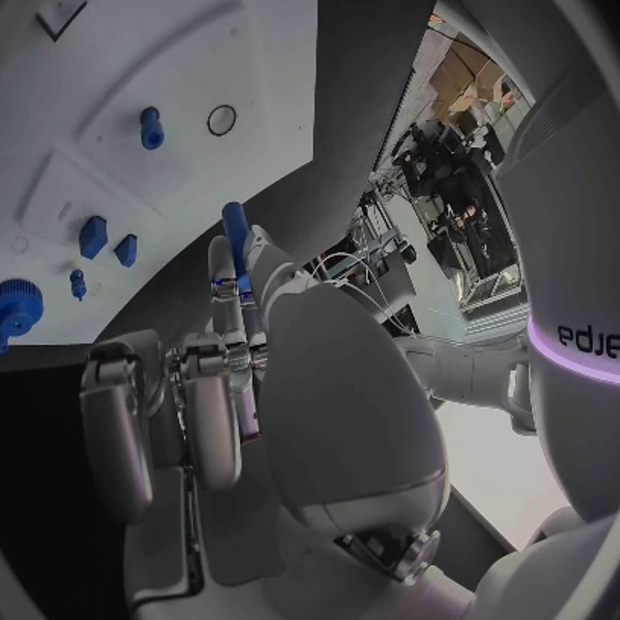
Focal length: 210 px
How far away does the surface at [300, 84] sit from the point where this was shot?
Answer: Along the camera's viewing axis, the surface at [300, 84] is 12.7 cm out.
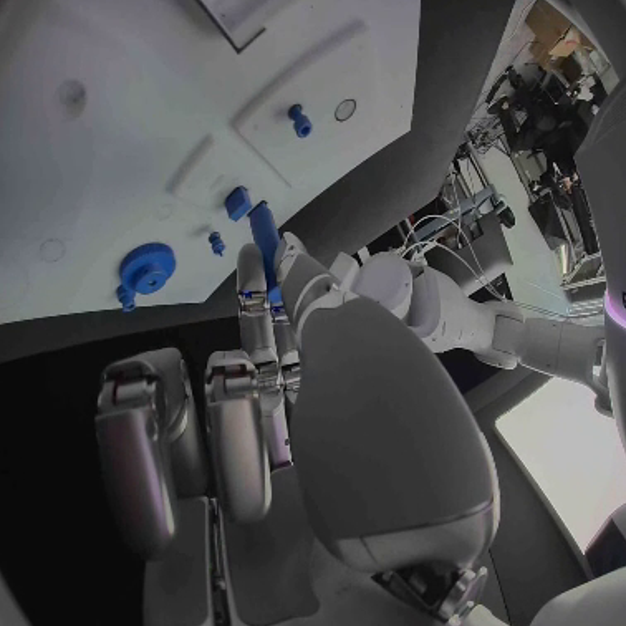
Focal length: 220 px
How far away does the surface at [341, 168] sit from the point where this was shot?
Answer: Along the camera's viewing axis, the surface at [341, 168] is 26.0 cm out.
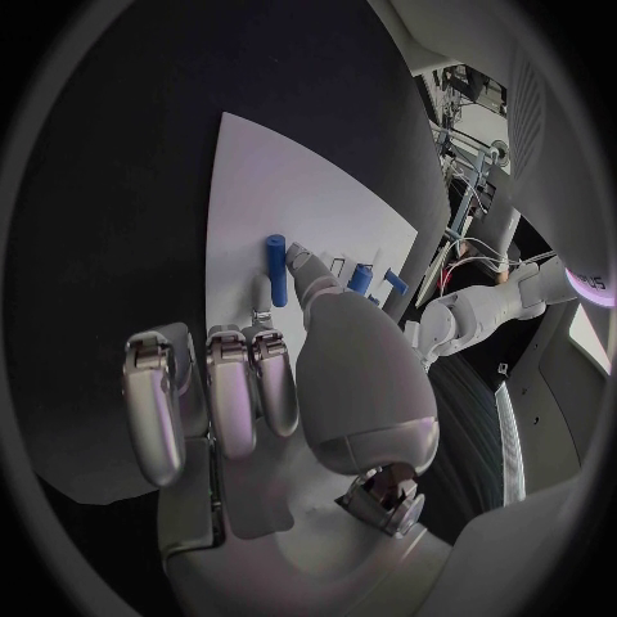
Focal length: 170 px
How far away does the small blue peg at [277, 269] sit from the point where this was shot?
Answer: Along the camera's viewing axis, the small blue peg at [277, 269] is 13.0 cm out.
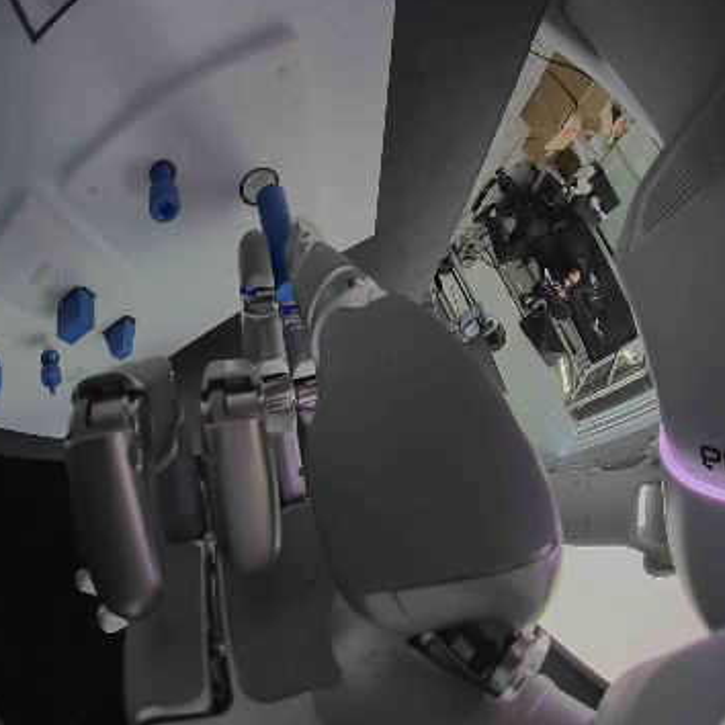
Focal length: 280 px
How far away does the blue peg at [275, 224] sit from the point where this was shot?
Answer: Along the camera's viewing axis, the blue peg at [275, 224] is 12.6 cm out.
